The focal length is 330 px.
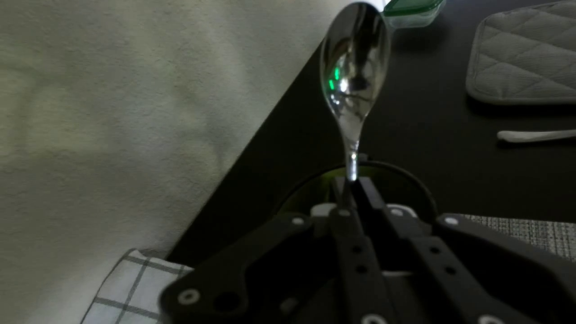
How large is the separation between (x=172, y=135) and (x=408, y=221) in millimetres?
292

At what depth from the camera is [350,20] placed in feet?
0.520

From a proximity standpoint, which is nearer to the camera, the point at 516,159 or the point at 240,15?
the point at 516,159

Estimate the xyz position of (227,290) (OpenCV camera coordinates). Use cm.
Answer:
(-1.6, 3.4, 8.7)

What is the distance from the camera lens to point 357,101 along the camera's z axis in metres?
0.164

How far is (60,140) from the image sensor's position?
0.266m

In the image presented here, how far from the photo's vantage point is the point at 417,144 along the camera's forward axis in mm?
339

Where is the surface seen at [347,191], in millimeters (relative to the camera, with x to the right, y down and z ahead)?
(26, 13, 150)

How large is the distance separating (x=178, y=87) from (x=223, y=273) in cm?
30.7

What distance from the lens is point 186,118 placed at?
369mm

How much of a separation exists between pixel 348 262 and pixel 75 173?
10.63 inches

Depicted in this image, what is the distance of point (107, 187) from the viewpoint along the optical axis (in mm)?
300

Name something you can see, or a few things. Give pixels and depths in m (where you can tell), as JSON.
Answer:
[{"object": "dark cup", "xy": [420, 184]}, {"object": "spoon", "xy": [356, 68], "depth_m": 0.160}]

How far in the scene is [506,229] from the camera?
24.3 centimetres

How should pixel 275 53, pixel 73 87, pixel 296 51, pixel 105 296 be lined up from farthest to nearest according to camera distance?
pixel 296 51, pixel 275 53, pixel 105 296, pixel 73 87

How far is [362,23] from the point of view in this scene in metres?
0.157

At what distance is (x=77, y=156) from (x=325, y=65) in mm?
229

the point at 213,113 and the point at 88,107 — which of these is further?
the point at 213,113
